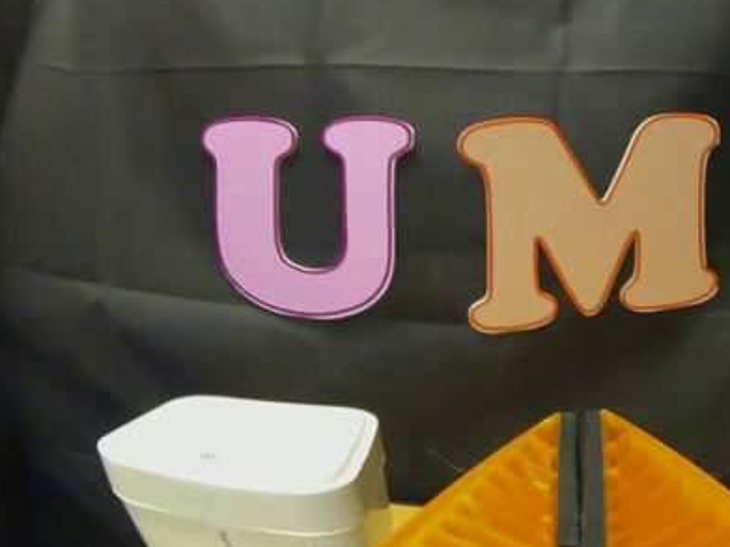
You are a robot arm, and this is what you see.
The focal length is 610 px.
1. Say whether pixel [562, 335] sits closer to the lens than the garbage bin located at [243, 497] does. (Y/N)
N.
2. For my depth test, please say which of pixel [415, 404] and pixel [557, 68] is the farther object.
That's pixel [415, 404].
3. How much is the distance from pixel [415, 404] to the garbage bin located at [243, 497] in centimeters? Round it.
Looks like 45 centimeters.
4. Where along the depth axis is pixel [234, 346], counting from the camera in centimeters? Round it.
About 82 centimeters.
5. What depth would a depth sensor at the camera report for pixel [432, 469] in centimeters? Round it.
Close to 79 centimeters.
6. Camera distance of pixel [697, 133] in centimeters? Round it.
Maybe 61 centimeters.
